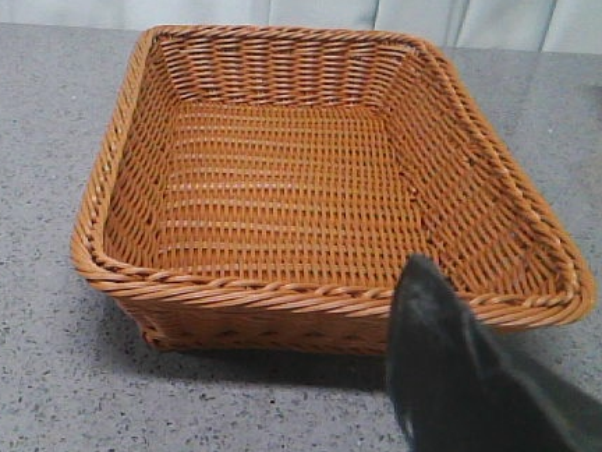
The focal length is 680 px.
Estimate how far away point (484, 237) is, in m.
0.386
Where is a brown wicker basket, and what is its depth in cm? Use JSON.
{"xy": [275, 170], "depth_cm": 49.5}
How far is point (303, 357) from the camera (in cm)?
35.2
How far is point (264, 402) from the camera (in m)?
0.327
